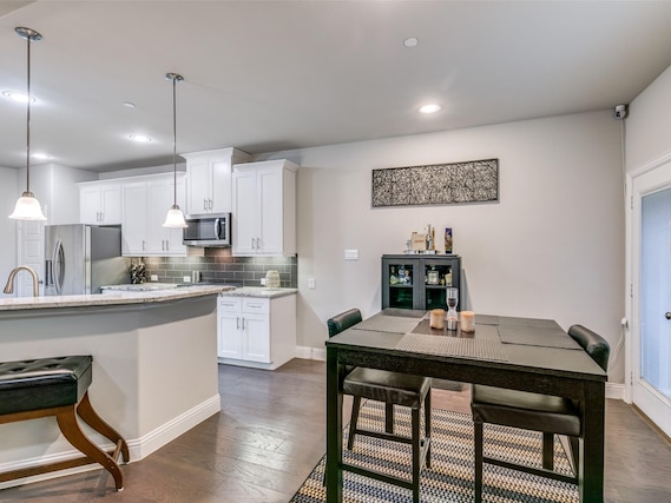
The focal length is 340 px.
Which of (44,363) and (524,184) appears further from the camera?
(524,184)

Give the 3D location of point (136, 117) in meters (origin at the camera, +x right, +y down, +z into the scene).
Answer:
(-1.99, -1.35, 3.41)

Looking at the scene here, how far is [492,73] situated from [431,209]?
1.54m

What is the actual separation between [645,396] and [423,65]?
3.20 m

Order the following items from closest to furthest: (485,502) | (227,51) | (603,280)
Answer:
(485,502)
(227,51)
(603,280)

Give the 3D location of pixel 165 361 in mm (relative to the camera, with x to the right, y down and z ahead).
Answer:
(-1219, 786, 2449)

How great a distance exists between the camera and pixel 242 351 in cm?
403

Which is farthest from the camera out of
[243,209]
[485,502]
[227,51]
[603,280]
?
[243,209]

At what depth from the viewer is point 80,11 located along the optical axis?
74.9 inches

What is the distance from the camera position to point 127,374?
2224 millimetres

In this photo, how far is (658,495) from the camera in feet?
6.26

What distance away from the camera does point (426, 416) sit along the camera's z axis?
7.41ft

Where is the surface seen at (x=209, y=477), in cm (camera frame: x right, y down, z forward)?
(-76, 136, 206)

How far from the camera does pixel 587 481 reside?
142cm

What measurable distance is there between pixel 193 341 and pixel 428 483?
1.92 metres

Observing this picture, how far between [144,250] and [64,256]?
1000mm

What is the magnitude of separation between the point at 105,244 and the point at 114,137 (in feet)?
5.44

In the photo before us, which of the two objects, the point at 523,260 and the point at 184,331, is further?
the point at 523,260

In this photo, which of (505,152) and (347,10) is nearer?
(347,10)

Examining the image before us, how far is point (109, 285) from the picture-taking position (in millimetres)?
4889

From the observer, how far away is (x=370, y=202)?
4.07 m

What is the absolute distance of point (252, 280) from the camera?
15.3 ft

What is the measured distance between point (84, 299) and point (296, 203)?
2734 mm
